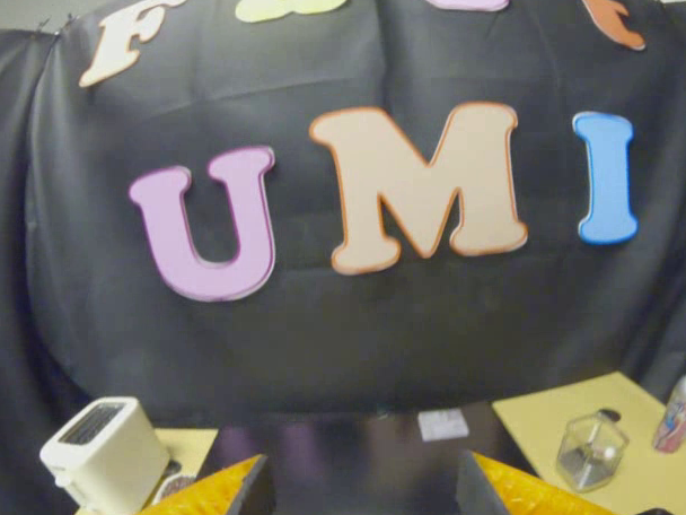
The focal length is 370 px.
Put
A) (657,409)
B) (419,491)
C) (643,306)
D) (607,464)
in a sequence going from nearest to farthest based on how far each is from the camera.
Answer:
(419,491) → (607,464) → (657,409) → (643,306)

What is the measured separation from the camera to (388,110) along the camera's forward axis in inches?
23.59

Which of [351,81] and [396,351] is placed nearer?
[351,81]

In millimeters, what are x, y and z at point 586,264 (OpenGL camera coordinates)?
(478, 4, -621)

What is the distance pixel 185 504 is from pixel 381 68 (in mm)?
715

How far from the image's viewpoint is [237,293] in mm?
672

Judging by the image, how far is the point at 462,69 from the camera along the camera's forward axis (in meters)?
0.581

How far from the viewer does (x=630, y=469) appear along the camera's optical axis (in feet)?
1.136

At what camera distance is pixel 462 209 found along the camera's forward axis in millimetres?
610

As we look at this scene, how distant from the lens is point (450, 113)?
59.1 centimetres

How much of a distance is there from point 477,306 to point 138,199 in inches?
27.78

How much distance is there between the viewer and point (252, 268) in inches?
26.02

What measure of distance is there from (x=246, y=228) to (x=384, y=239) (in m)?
0.244

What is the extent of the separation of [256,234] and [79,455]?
511 mm

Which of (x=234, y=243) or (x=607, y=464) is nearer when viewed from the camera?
(x=607, y=464)

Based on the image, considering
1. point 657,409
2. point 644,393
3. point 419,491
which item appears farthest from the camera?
point 644,393

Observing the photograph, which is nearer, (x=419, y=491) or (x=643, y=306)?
(x=419, y=491)

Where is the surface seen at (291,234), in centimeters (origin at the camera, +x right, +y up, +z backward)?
(-9.0, 4.8, -64.5)

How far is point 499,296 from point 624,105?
1.932 feet

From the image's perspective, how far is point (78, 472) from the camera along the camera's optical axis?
0.325m

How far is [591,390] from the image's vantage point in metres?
0.603

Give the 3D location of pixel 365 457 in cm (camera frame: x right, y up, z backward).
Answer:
(1.8, -21.3, -29.8)

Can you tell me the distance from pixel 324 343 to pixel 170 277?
340mm
